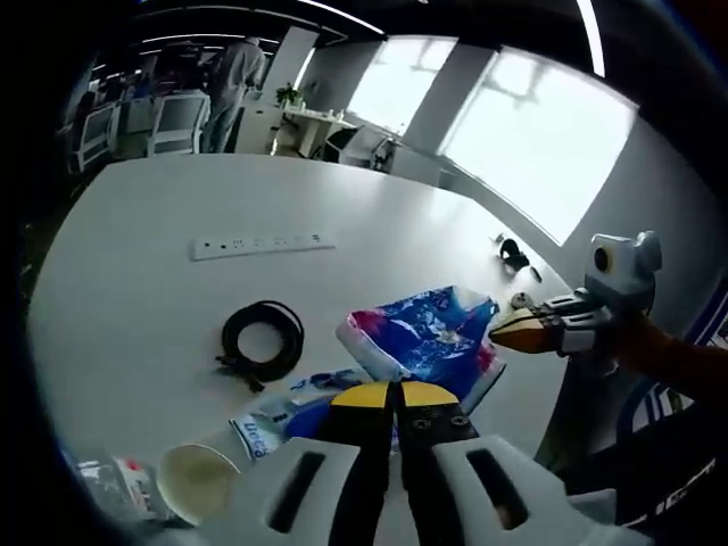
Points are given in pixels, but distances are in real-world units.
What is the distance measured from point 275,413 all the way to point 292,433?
0.028 metres

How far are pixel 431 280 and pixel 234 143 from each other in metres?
2.894

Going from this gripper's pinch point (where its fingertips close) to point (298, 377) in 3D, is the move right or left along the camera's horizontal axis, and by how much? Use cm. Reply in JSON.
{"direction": "left", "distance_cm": 10.4}

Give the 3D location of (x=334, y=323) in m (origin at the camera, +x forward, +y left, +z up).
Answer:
(0.348, 0.078, -0.065)

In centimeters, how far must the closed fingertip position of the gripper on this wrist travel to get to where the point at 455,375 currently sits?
6.8

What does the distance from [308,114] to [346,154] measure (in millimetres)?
1212

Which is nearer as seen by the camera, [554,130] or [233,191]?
[233,191]

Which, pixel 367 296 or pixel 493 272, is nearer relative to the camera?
pixel 367 296

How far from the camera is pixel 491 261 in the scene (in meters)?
0.868

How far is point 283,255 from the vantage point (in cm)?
40.6

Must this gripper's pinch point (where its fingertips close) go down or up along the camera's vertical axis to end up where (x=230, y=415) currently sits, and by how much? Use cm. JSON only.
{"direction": "down", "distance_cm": 9.2}

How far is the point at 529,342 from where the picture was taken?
0.574 ft

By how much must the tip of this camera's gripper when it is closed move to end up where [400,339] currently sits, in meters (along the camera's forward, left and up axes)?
(0.033, -0.012, 0.011)

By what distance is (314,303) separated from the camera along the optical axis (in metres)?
0.359

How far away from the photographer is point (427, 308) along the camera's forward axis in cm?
18.9

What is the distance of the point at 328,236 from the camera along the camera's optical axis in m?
0.512

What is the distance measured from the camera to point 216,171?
529 millimetres

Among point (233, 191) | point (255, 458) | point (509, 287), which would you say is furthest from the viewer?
point (509, 287)

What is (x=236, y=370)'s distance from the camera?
0.224 metres

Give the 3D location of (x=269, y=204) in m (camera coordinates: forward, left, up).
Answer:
(0.509, 0.284, 0.181)

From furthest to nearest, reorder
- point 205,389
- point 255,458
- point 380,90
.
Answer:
point 380,90 → point 205,389 → point 255,458

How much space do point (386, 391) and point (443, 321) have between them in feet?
0.324

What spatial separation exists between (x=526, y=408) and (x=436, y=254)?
473mm

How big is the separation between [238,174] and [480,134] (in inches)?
97.73

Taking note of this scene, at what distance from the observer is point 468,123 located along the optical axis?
2203 millimetres

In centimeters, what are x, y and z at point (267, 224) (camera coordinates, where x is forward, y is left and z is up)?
(45.0, 24.9, 11.5)

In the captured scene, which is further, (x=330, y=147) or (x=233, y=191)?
(x=330, y=147)
